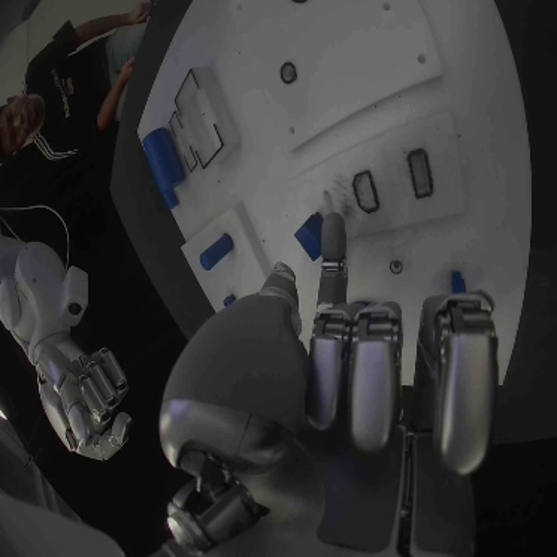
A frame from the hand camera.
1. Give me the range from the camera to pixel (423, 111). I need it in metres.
0.084 metres.
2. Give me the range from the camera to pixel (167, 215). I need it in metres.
0.308 metres.
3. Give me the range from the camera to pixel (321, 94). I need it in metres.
0.106 metres.
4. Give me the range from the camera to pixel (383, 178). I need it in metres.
0.111 metres.
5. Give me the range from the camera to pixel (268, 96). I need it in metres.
0.126 metres.
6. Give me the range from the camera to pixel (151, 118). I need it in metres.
0.215 metres.
